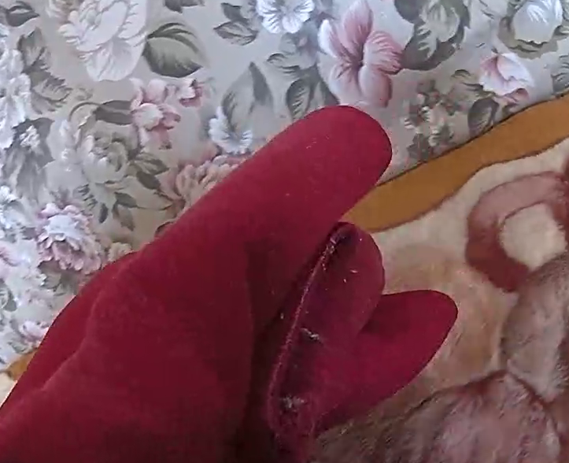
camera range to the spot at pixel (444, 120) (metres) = 0.321
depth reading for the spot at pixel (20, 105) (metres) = 0.395
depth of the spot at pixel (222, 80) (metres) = 0.341
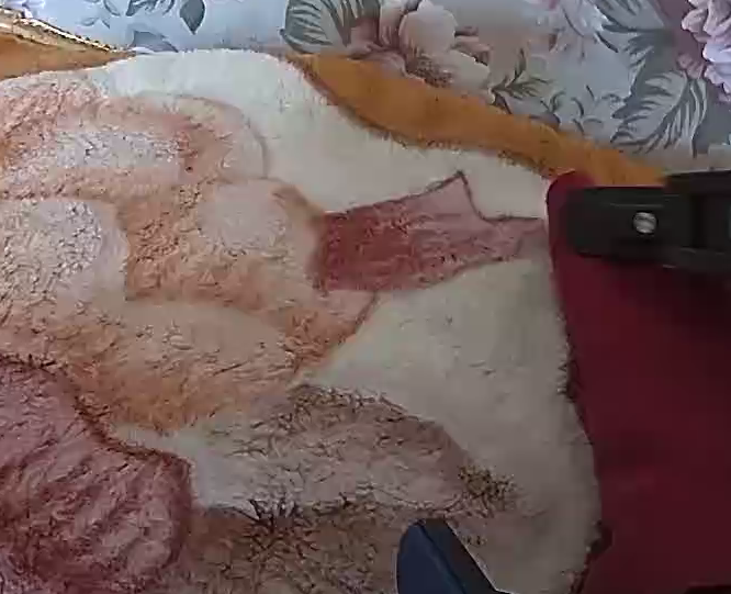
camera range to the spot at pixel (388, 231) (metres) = 0.205
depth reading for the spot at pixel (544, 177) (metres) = 0.253
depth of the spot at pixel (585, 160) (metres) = 0.264
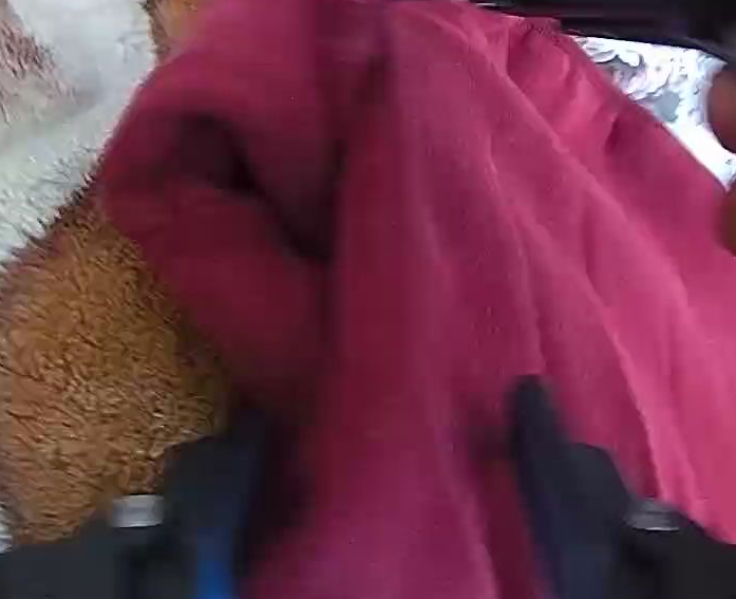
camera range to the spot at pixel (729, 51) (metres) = 0.087
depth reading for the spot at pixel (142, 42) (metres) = 0.142
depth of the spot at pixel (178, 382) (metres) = 0.119
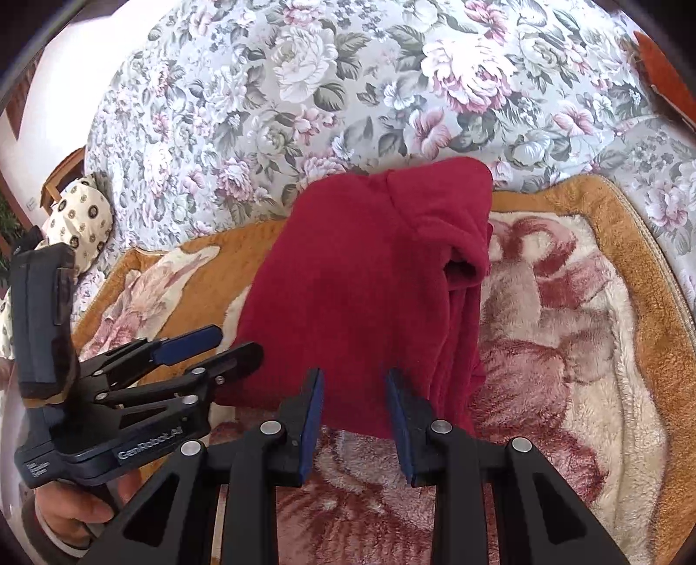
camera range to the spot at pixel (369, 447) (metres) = 0.150
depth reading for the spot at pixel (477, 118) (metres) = 0.232
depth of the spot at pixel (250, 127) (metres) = 0.319
